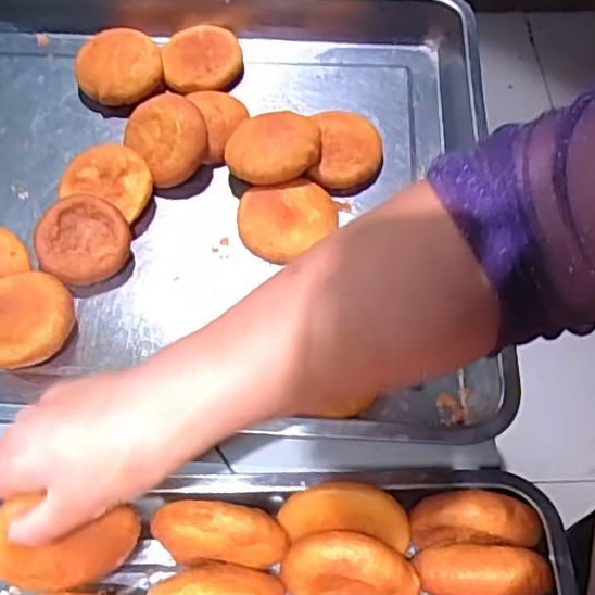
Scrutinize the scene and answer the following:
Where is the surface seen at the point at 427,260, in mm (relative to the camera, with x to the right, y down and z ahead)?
(62, -17, 309)

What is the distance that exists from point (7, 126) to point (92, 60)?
108mm

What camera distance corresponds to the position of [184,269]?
0.566 meters

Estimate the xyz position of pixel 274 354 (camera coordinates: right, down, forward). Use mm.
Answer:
(-12, 29, 319)

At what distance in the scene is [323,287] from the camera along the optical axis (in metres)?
0.318

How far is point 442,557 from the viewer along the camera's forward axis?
0.387 metres

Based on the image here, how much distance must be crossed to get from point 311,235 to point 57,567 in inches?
13.17

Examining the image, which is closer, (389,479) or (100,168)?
(389,479)

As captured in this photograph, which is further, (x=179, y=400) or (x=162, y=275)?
(x=162, y=275)

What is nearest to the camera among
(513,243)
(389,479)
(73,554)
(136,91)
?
(513,243)

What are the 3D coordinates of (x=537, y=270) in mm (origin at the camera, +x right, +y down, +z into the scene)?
(115, -12, 309)

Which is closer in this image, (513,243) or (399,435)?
(513,243)

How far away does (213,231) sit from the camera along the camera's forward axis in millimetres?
590

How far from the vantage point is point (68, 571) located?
0.387 m

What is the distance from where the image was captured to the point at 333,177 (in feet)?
1.979

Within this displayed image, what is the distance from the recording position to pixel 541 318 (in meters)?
0.338

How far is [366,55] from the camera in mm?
706

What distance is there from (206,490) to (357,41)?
51.0 cm

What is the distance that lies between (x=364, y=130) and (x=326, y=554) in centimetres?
40.3

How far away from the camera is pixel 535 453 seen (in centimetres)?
127.0

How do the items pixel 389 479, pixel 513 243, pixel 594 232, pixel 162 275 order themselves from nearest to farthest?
1. pixel 594 232
2. pixel 513 243
3. pixel 389 479
4. pixel 162 275

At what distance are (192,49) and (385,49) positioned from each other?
0.206 m

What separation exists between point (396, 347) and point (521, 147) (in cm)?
11.2
